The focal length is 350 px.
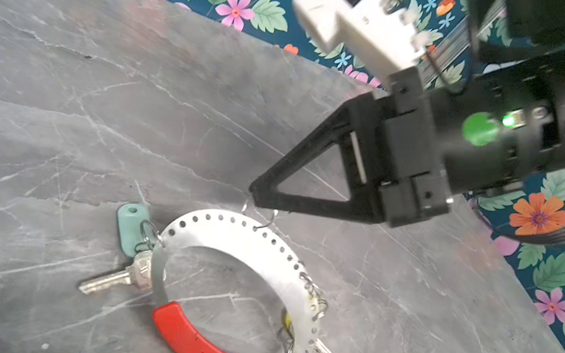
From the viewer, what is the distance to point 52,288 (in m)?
0.19

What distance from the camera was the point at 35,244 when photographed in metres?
0.20

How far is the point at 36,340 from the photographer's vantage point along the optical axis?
6.82 inches

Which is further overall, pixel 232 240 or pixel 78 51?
pixel 78 51

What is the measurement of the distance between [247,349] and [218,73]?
0.31 metres

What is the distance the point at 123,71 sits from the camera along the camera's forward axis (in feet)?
1.11

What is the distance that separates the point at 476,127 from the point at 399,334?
0.25m

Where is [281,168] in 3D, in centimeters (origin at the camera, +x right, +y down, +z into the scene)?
(-0.2, -0.4, 21.2)

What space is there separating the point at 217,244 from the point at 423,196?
112 millimetres

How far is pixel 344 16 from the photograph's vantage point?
0.654 feet

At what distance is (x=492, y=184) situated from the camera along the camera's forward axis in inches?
7.14

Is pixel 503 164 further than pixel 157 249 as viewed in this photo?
No

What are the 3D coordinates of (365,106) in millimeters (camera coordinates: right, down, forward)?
(42, -33, 185)

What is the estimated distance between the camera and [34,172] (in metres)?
0.23

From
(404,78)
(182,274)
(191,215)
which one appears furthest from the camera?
(182,274)

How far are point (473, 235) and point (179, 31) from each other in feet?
1.81

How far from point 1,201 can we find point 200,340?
0.15 meters

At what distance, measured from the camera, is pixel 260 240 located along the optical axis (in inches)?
7.64

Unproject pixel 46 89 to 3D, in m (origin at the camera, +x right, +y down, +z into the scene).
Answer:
(-0.191, -0.065, 0.274)

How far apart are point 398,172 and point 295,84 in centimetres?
40.7

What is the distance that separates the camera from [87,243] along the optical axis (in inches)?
8.67

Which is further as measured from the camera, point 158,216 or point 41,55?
point 41,55

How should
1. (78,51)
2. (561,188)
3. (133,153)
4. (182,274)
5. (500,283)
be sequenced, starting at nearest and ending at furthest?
(182,274) → (133,153) → (78,51) → (500,283) → (561,188)
